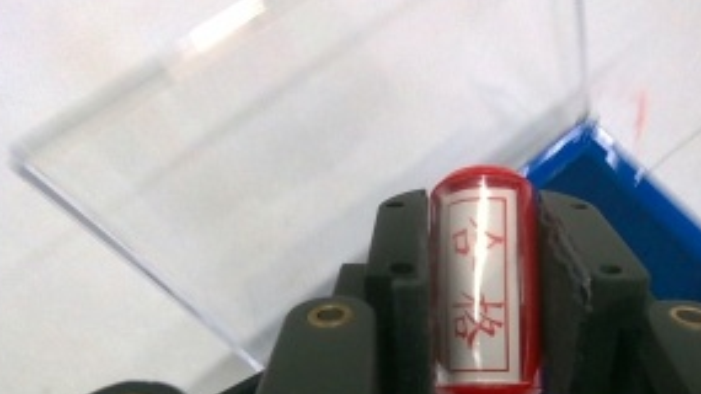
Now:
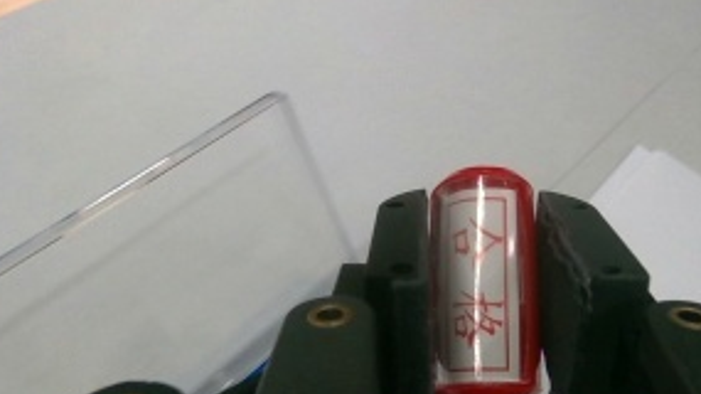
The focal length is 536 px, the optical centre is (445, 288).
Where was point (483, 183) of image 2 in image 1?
moved
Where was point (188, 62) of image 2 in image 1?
out of view
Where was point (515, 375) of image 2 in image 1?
moved
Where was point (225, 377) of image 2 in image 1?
hidden
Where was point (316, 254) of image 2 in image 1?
[521, 93]
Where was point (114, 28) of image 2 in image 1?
out of view
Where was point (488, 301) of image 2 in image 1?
moved
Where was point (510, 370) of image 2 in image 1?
moved
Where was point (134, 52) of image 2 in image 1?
out of view
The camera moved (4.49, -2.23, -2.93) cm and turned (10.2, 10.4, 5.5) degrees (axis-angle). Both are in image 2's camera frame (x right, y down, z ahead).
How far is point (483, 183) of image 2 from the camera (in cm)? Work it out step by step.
In image 1: it moved, so can't triangulate
Depth ~ 10.9 cm
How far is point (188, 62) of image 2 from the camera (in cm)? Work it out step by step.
In image 1: out of view, so can't triangulate
Depth ~ 29.8 cm
